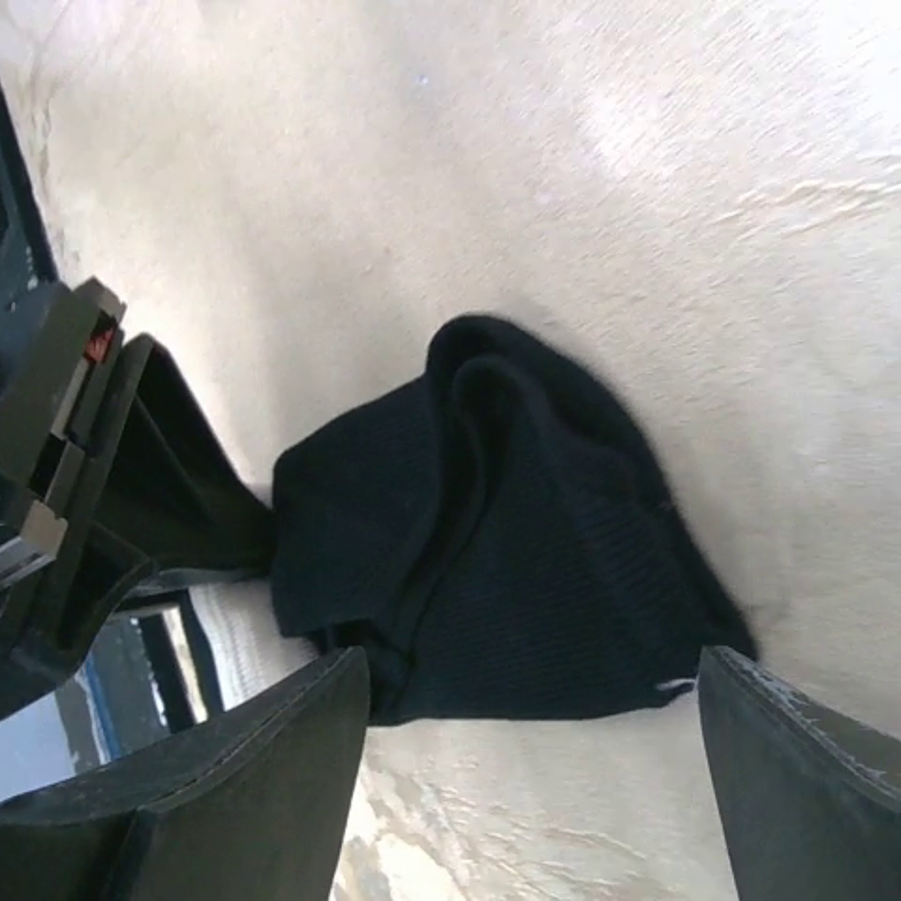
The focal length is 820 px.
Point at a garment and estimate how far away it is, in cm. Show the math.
Location: (488, 554)
Edges: (386, 396), (563, 718)
Size in the image = sqrt((563 - 386)^2 + (718 - 396)^2) = 367 px
Actual size ≈ 9.5 cm
Depth = focal length * actual size / size in the image = 820 * 9.5 / 367 = 21.2 cm
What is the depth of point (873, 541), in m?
0.144
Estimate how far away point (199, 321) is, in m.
0.296
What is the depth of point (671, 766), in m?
0.178
